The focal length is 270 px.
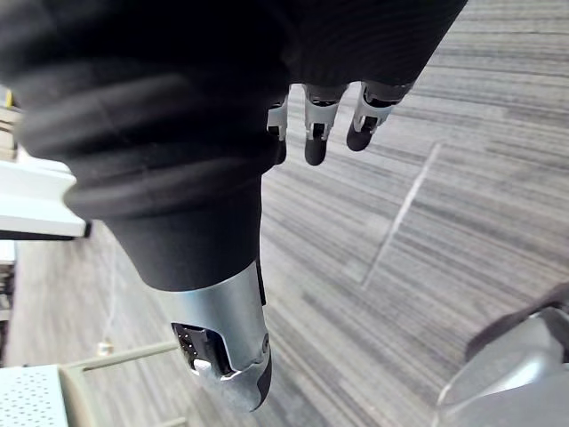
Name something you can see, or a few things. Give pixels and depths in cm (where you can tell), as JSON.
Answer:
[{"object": "white ledge", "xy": [32, 200]}, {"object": "white perforated container", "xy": [32, 399], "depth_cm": 45.4}]

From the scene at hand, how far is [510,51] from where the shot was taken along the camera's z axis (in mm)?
418

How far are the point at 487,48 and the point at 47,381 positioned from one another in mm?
968

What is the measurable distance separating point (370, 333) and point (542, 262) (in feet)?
0.954

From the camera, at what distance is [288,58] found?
63 mm

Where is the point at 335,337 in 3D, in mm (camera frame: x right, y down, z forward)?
(125, 244, 574)

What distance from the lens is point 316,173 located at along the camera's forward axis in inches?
25.72

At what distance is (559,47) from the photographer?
378 mm

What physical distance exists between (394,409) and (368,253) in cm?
28.1

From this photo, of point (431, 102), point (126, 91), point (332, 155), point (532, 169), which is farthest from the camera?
point (332, 155)

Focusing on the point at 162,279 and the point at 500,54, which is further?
the point at 500,54

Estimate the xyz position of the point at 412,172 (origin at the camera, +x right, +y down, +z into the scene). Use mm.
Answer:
(252, -95, 501)

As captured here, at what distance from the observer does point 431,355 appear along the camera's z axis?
1.467ft

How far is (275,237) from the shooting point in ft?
2.378

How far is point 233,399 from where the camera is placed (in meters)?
0.092

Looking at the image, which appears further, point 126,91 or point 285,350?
point 285,350

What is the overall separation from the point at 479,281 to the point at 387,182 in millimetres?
228

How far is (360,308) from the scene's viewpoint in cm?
54.4
